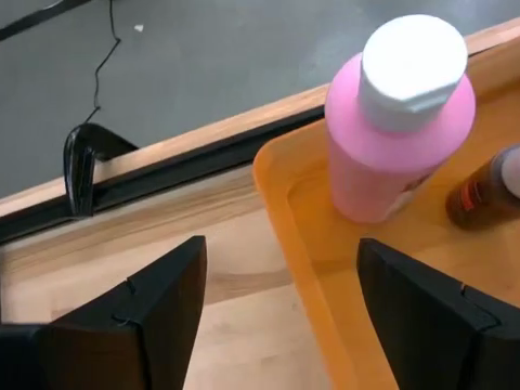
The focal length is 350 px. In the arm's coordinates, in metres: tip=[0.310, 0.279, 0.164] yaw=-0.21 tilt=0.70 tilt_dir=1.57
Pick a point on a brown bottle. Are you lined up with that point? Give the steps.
Brown bottle: pixel (518, 179)
Going straight down, the gripper lands at: (297, 286)
Error right in the image ≈ 0.096 m
Error up in the image ≈ 0.037 m
Image right, in the arm's axes = (cos(yaw), sin(yaw)) = (cos(-0.21), sin(-0.21)) = (0.978, -0.208)
Image up, in the arm's axes = (-sin(yaw), cos(yaw)) = (0.208, 0.978)
Move = error right · image right + error up · image up = 0.096 · (0.978, -0.208) + 0.037 · (0.208, 0.978) = (0.102, 0.016) m
Goal = tip + move = (0.310, 0.279) + (0.102, 0.016) = (0.412, 0.295) m
Length of the move = √(0.102² + 0.016²) = 0.103 m
Lined up (within 0.02 m)? 0.103 ≥ 0.02, so no
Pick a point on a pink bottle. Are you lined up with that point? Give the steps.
Pink bottle: pixel (398, 120)
Going straight down, the gripper lands at: (297, 286)
Error right in the image ≈ 0.037 m
Error up in the image ≈ 0.039 m
Image right, in the arm's axes = (cos(yaw), sin(yaw)) = (cos(-0.21), sin(-0.21)) = (0.978, -0.208)
Image up, in the arm's axes = (-sin(yaw), cos(yaw)) = (0.208, 0.978)
Move = error right · image right + error up · image up = 0.037 · (0.978, -0.208) + 0.039 · (0.208, 0.978) = (0.044, 0.030) m
Goal = tip + move = (0.310, 0.279) + (0.044, 0.030) = (0.354, 0.309) m
Length of the move = √(0.044² + 0.030²) = 0.053 m
Lined up (within 0.02 m)? 0.053 ≥ 0.02, so no
